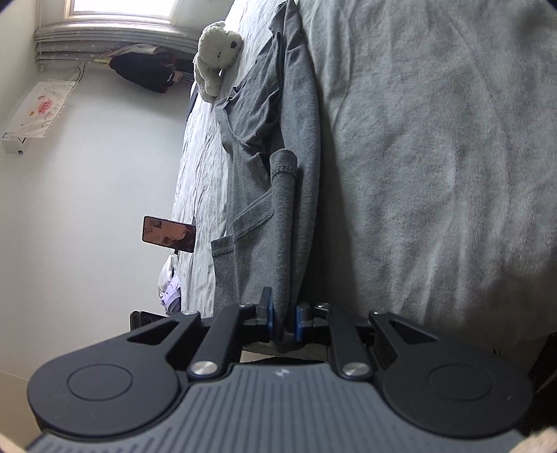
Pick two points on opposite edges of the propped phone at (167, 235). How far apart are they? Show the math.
Real span ≈ 7.4 cm
Edges: (165, 247), (171, 220)
Apparent span = √((171 - 165)² + (247 - 220)²) = 28 px
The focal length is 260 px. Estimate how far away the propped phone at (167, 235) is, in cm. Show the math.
Depth = focal length · real span / apparent span = 260 · 7.4 / 28 = 68.7 cm
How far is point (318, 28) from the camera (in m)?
0.204
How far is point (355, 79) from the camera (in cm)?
16.2
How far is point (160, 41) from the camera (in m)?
1.863
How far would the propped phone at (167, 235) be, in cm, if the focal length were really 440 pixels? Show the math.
Depth = focal length · real span / apparent span = 440 · 7.4 / 28 = 116.3 cm
